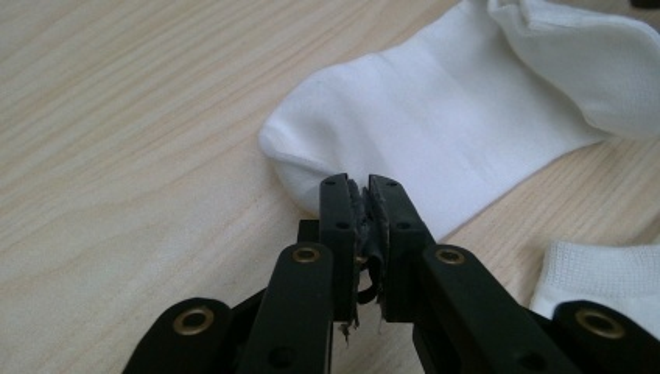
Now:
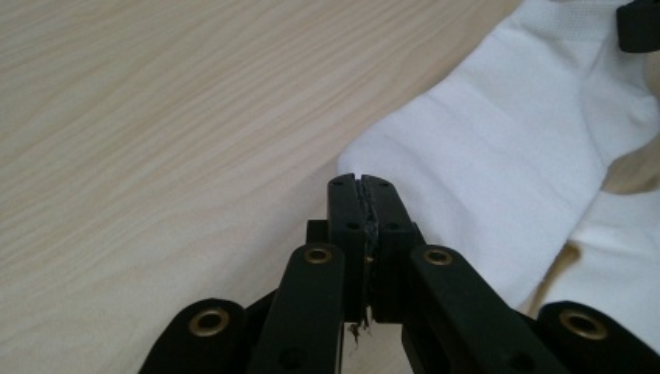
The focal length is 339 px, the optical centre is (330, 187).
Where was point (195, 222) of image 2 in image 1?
[100, 220]
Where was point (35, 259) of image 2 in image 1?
out of view
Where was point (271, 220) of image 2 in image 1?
[196, 217]
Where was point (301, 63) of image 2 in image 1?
[251, 17]
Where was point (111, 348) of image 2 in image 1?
out of view
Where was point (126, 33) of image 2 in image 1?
out of view
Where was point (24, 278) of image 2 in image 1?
out of view
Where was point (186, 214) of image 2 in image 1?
[89, 210]
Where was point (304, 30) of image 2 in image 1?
out of view
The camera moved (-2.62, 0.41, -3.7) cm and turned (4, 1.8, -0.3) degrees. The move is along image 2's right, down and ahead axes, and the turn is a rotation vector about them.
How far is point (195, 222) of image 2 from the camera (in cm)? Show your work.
In image 1: (100, 220)
Lens distortion: small
Without the rotation = (100, 220) rotated by (-4, -1.8, 0.3) degrees = (82, 244)
Parallax in x = 82 - 195 = -113 px
Pixels from centre = 82 - 330 = -248 px
Depth = (focal length · move right - pixels from centre · move ahead) / parallax = (339 · (-2.62) - (-248) · (-3.7)) / (-113) = (-888.18 - 917.6) / (-113) = -1805.78 / (-113) = 16.0 cm
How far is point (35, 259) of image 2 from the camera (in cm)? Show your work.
In image 1: out of view, so can't triangulate
Depth by eye ≈ 14.5 cm
